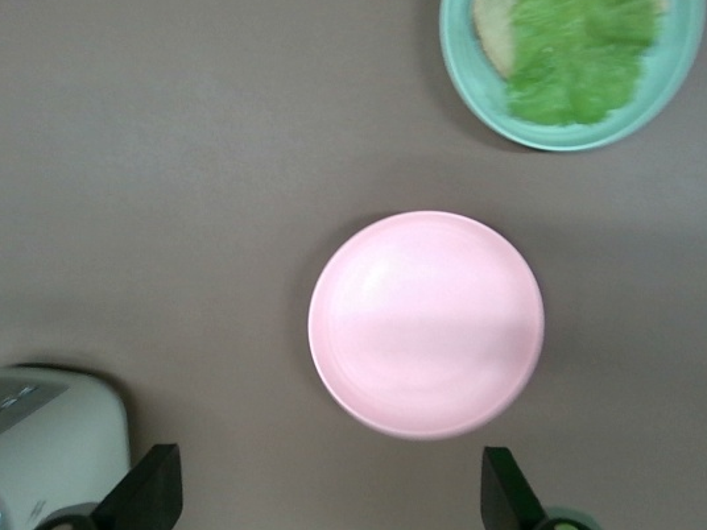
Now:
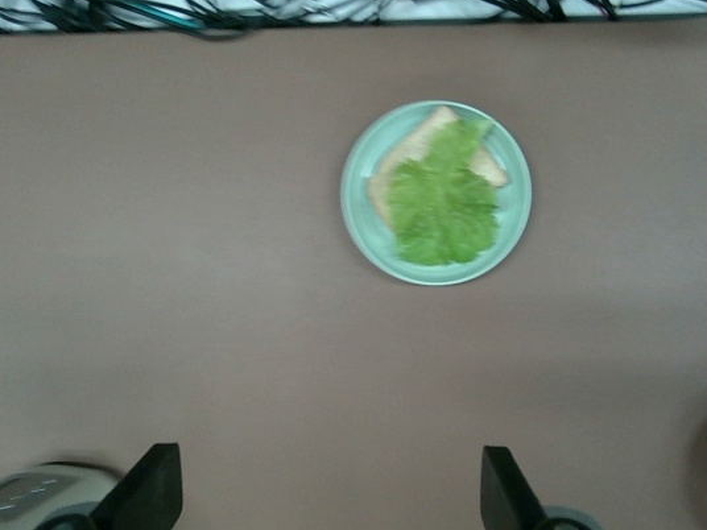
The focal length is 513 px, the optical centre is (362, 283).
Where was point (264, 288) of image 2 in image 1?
[314, 144]
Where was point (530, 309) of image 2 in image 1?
[662, 192]
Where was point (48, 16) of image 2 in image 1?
out of view
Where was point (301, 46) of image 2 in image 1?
out of view
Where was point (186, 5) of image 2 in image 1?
out of view
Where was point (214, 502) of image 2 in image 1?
[239, 418]
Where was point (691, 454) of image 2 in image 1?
out of view
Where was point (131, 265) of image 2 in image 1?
[123, 103]
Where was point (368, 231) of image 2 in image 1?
[467, 70]
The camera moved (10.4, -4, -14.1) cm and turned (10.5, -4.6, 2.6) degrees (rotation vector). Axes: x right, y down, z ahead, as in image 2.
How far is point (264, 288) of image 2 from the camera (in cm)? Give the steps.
Match in image 1: (314, 144)
Lens distortion: small
Without the rotation = (314, 144) rotated by (-10.5, 4.6, -2.6) degrees = (352, 243)
Disparity in x = 352 - 264 = 88 px
Pixels from centre = 352 - 362 = -10 px
Depth = (focal length * move right - pixels from centre * move ahead) / disparity = (513 * 10.4 - (-10) * (-14.1)) / 88 = (5335.2 - 141) / 88 = 5194.2 / 88 = 59.0 cm
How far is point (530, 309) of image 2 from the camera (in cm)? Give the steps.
Match in image 1: (662, 192)
Lens distortion: small
Without the rotation = (662, 192) rotated by (-10.5, 4.6, -2.6) degrees = (711, 270)
Disparity in x = 711 - 530 = 181 px
Pixels from centre = 711 - 362 = 349 px
Depth = (focal length * move right - pixels from centre * move ahead) / disparity = (513 * 10.4 - 349 * (-14.1)) / 181 = (5335.2 - (-4920.9)) / 181 = 10256.1 / 181 = 56.7 cm
